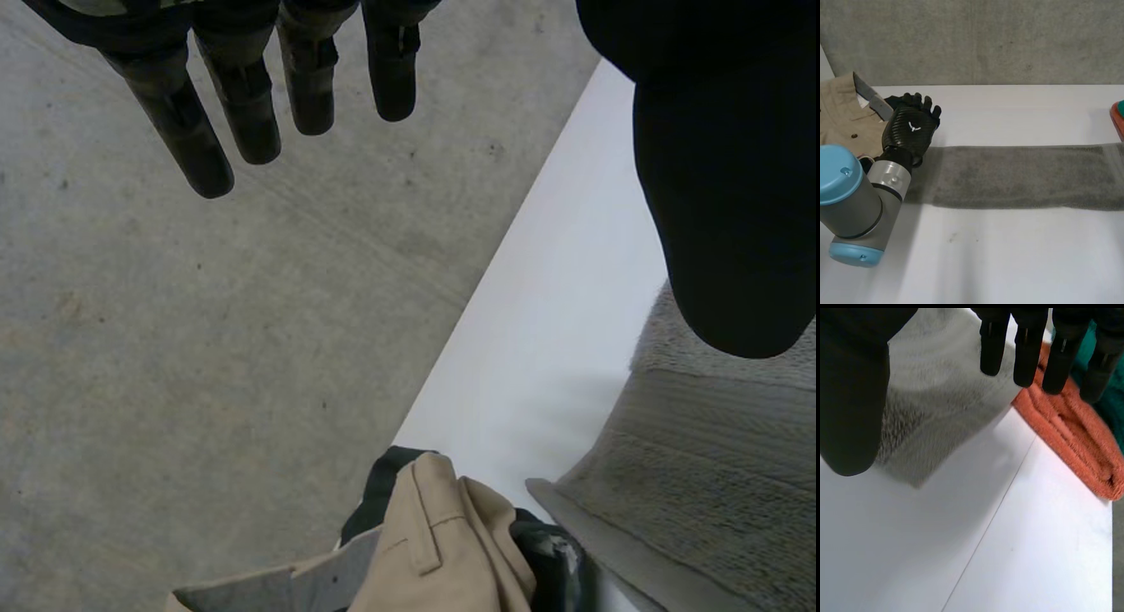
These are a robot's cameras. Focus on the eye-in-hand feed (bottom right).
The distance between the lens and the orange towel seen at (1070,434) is 26.5 cm.
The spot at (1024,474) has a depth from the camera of 22.1 cm.
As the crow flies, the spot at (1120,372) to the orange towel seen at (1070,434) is 8.0 cm.
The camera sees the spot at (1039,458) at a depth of 24.9 cm.
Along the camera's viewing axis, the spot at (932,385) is 21.3 cm out.
